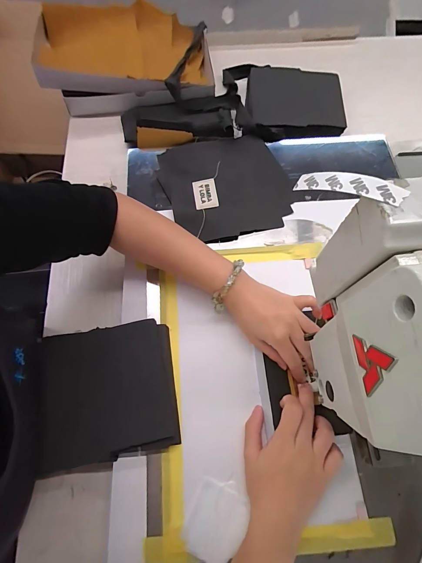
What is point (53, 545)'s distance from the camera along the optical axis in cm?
32.4

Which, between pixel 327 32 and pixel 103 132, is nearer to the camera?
pixel 103 132

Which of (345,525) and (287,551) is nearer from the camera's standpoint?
(287,551)

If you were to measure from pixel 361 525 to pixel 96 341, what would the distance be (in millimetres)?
369

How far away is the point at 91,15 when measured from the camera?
1.785 ft

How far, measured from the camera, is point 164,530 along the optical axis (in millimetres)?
315

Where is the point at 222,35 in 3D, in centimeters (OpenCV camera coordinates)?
(2.6, -52.9, 63.2)

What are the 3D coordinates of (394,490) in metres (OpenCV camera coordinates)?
(0.204, 0.232, 0.326)

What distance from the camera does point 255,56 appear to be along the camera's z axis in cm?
66.9

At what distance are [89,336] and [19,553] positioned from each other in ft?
0.778

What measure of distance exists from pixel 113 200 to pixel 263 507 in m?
0.380

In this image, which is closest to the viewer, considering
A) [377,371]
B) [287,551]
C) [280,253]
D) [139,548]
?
[377,371]

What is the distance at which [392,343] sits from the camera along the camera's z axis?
0.548ft

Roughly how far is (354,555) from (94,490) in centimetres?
29.5

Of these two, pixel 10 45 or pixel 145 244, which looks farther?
pixel 10 45

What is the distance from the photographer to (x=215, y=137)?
1.659ft

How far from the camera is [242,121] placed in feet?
1.693

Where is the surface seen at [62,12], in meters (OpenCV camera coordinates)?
(-0.276, -0.499, 0.544)

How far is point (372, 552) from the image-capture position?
0.309 m

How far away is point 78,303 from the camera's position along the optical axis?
0.426m

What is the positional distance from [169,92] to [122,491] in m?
0.619

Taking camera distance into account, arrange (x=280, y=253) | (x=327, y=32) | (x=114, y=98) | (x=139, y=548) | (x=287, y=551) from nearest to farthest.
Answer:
(x=287, y=551) < (x=139, y=548) < (x=280, y=253) < (x=114, y=98) < (x=327, y=32)

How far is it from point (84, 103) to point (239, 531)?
684mm
